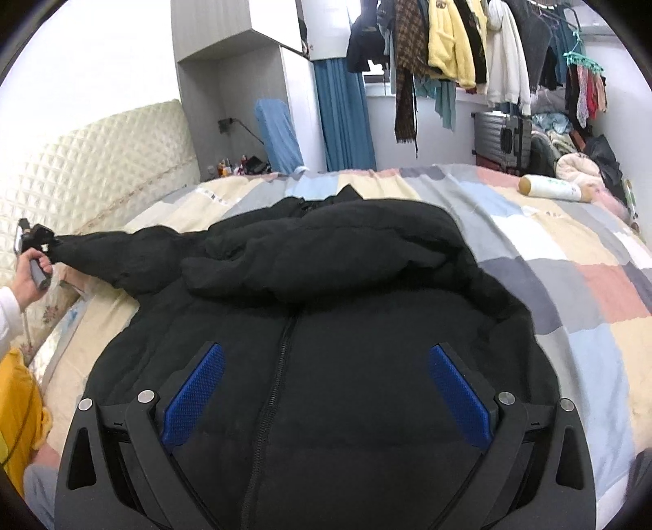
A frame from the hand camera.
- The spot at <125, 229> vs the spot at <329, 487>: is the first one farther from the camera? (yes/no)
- yes
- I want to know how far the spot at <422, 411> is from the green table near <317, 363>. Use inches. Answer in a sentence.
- No green table in view, so I can't say.
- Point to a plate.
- No plate in view, so I can't say.
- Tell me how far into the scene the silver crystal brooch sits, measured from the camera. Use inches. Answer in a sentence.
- I can't tell, because I don't see any silver crystal brooch.
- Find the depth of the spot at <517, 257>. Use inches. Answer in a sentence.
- The estimated depth of the spot at <517, 257> from the camera is 14.0 inches.
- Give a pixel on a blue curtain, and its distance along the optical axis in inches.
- <342, 119>, 71.0 inches
